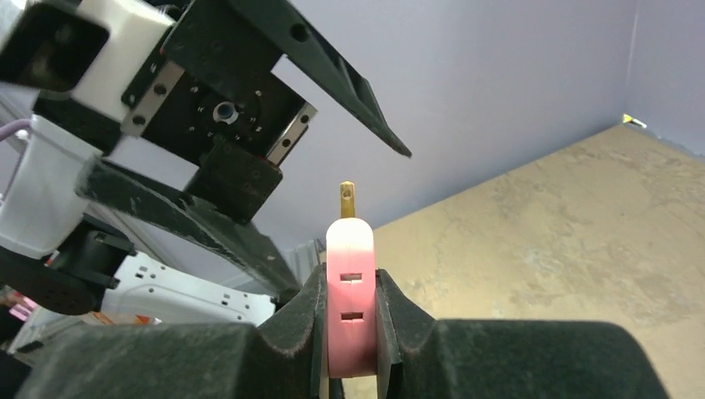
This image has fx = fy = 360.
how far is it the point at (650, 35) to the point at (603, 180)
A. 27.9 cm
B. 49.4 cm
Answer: A.
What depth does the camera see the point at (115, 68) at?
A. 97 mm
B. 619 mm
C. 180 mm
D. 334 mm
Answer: C.
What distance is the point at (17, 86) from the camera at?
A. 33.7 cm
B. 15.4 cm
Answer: B.
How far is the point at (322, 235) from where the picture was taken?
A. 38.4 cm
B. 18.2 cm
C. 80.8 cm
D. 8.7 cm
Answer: C.
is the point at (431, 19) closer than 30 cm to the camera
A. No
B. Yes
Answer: A.
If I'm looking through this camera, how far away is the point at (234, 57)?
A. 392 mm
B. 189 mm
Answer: B.
